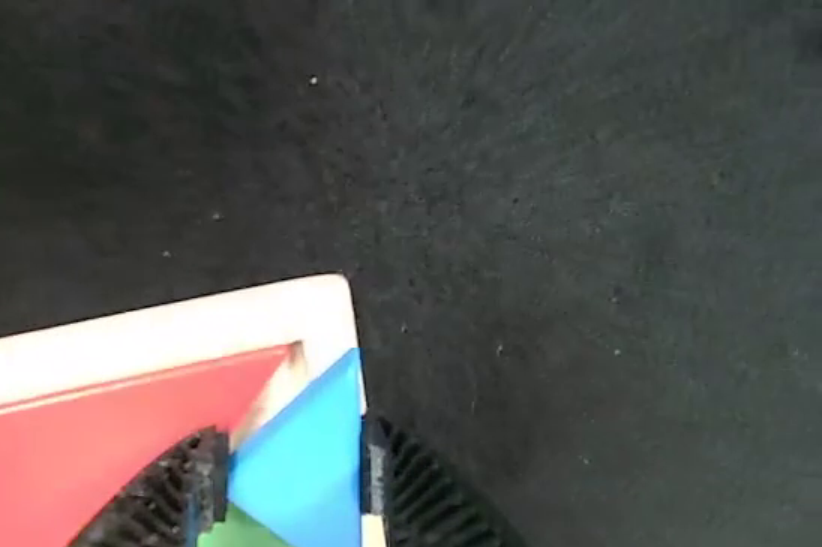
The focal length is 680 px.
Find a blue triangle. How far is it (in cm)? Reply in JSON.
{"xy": [306, 468], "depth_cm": 12.7}
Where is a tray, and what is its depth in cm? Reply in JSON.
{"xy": [87, 342], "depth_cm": 12.8}
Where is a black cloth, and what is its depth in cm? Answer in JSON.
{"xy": [582, 180], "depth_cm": 14.6}
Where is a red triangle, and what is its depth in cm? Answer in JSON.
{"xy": [42, 450], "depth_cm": 13.3}
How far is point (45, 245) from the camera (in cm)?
12.5
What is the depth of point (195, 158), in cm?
12.6
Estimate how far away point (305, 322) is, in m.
0.14
